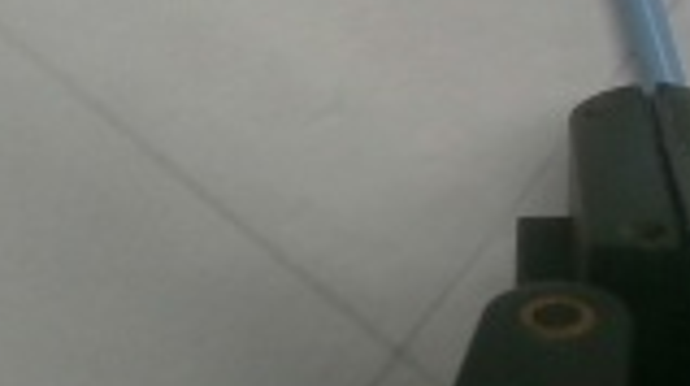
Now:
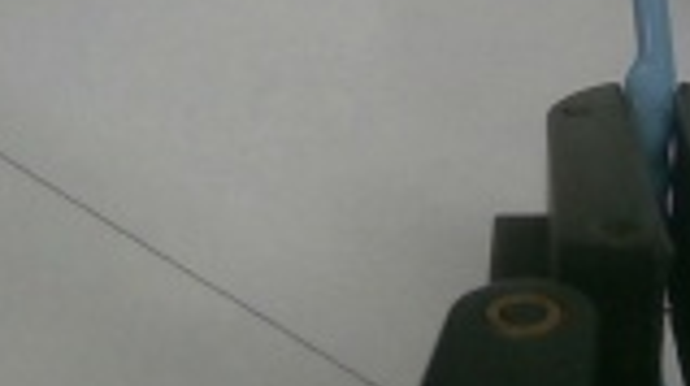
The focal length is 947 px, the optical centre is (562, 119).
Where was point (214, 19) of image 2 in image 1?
out of view
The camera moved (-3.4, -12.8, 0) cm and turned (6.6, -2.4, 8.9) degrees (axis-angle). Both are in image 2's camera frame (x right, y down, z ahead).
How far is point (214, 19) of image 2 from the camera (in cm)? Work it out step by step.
Match in image 1: out of view, so can't triangulate
Depth: about 16.8 cm
